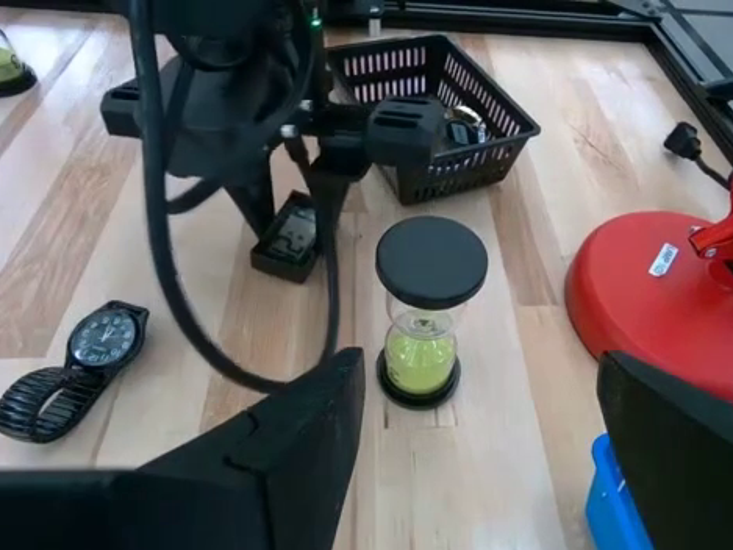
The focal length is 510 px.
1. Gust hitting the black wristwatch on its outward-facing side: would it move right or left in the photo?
Right.
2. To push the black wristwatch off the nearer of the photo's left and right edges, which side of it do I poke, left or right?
Right.
